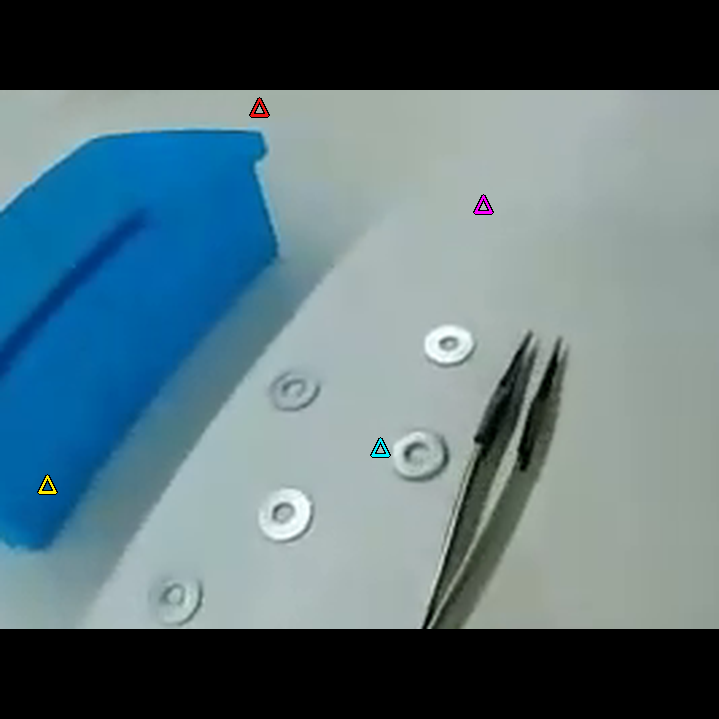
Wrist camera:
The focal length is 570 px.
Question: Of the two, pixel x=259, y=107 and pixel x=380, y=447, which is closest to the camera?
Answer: pixel x=380, y=447

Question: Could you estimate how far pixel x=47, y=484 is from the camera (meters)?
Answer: 0.157 m

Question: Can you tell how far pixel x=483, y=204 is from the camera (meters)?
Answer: 0.237 m

